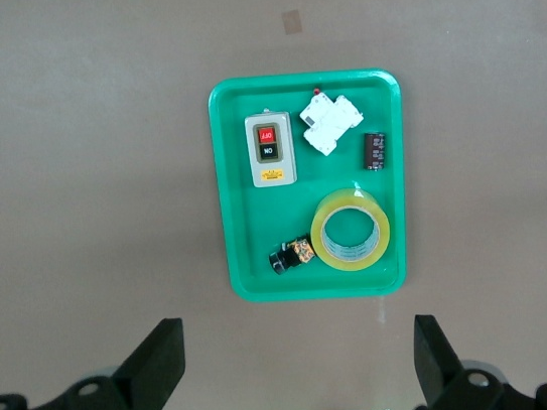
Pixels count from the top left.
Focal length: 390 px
On which side of the green tray @ column 260, row 217 does the gripper appear in the picture, right or left?
Answer: right
In comparison with the tape, is the green tray @ column 260, row 217 positioned left or right in the photo?
Answer: left
Moving 300 mm along the pointing direction, do the gripper's fingertips overshoot the tape?
Answer: nope
